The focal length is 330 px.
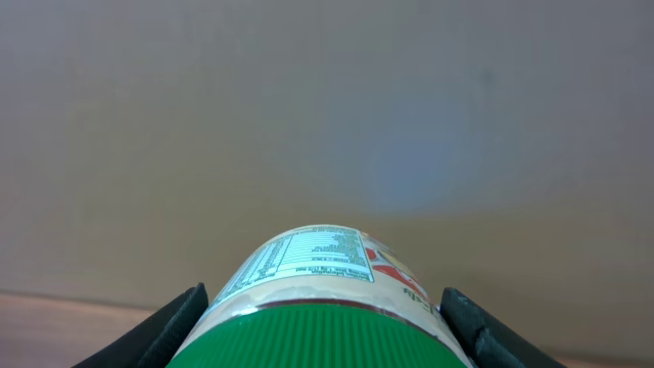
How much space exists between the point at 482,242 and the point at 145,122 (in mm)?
249

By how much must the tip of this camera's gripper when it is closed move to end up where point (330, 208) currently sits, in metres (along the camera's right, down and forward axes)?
(0.005, -0.017, 0.139)

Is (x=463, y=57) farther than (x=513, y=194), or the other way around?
(x=513, y=194)

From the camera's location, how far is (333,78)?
0.190 meters

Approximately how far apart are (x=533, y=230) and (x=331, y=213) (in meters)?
0.129

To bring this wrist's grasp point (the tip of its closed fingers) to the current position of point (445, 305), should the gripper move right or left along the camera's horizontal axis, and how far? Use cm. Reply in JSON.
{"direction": "right", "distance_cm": 3.3}

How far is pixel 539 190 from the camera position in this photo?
0.191 meters

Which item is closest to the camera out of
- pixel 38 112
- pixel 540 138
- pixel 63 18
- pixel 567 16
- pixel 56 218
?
pixel 567 16

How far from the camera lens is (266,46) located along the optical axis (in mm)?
191

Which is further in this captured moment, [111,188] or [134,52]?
[111,188]

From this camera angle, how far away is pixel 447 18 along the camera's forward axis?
0.162m

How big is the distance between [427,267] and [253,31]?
0.631 ft

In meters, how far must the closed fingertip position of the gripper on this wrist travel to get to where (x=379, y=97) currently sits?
0.130

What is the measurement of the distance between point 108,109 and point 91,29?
5.6 cm

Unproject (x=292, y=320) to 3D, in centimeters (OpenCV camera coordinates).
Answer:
(-0.6, 2.6, 6.2)

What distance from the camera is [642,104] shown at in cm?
15.9

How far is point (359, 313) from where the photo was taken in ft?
0.210

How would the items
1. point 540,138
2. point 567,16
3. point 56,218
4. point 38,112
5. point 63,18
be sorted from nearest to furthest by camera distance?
point 567,16
point 540,138
point 63,18
point 38,112
point 56,218

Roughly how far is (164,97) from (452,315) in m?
0.220

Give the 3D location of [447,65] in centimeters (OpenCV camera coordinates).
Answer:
(6.4, -6.1, 17.2)

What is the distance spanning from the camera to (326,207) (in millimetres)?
235

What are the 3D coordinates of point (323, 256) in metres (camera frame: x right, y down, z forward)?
(0.000, 0.019, 0.085)

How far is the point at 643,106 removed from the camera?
15.9cm

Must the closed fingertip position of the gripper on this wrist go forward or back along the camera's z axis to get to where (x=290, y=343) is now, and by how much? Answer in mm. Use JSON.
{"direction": "back", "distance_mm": 37}

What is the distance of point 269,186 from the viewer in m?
0.239

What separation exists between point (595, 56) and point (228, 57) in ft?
0.627

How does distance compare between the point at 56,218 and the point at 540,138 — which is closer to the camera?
the point at 540,138
